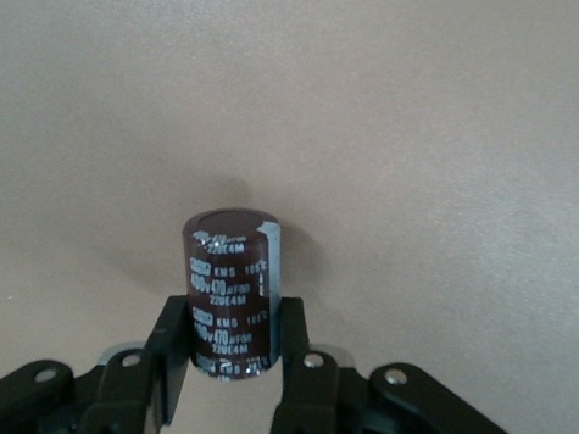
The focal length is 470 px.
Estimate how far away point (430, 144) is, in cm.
17.1
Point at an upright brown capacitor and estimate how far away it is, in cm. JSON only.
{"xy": [230, 293], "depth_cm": 13.5}
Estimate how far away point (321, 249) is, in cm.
17.9
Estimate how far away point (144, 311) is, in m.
0.188
